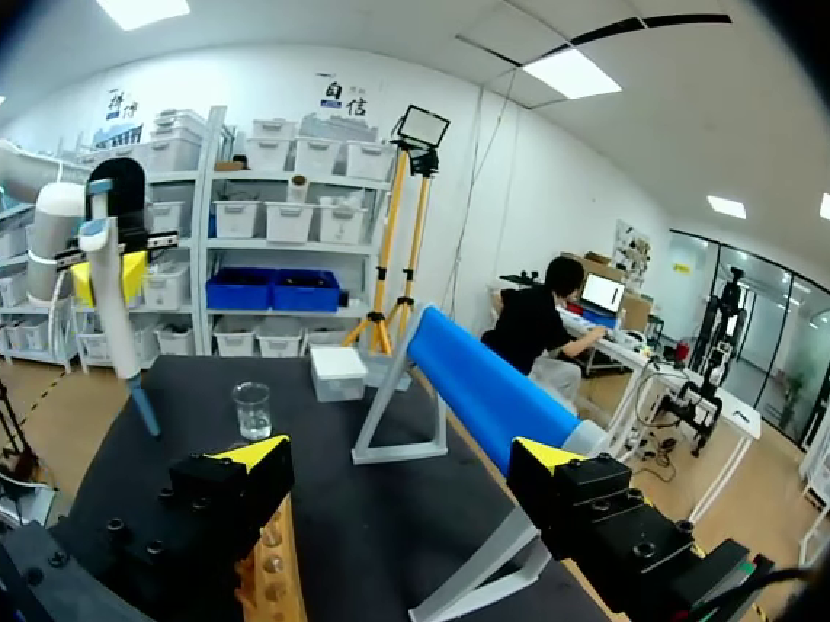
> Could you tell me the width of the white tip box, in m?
Around 0.113 metres across.
